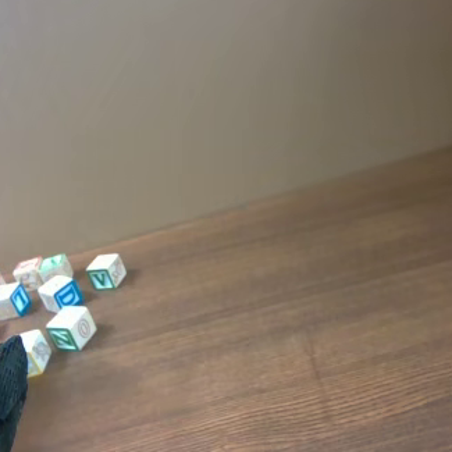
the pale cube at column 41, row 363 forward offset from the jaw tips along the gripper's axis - 241mm
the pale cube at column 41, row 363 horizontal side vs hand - Left
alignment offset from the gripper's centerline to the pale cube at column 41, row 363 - Left 189mm / down 238mm
